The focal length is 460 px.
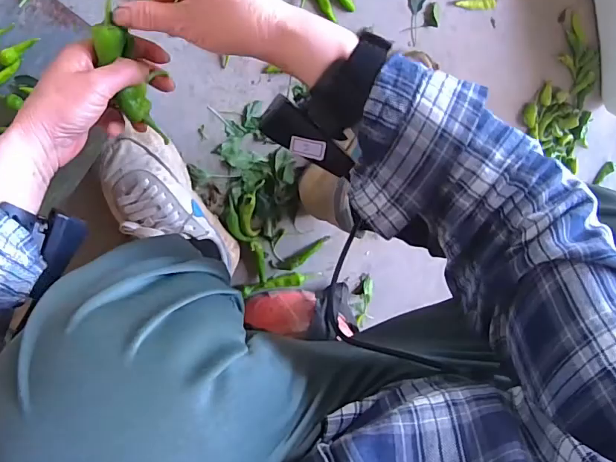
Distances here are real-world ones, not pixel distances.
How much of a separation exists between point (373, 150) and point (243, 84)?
25.8 cm

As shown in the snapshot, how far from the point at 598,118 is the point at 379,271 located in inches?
21.97

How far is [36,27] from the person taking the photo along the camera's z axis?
0.36 m

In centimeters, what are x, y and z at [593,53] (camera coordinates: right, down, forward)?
(54.4, -29.0, 66.5)

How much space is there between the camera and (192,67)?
45.9 cm

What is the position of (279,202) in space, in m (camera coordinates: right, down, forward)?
(-0.036, -0.035, 0.575)

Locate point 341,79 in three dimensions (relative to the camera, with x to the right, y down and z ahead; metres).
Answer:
(0.023, -0.090, 0.268)

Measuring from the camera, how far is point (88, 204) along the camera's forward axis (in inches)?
18.00

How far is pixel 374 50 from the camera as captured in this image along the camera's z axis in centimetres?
26.7

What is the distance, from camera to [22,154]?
256 mm

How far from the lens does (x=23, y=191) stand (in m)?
0.26

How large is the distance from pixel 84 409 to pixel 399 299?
70.7 cm

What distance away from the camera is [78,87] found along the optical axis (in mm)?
266

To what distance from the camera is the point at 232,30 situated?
0.27 metres

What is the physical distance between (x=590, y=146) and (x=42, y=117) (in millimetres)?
937

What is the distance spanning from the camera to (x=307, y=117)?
0.30 meters
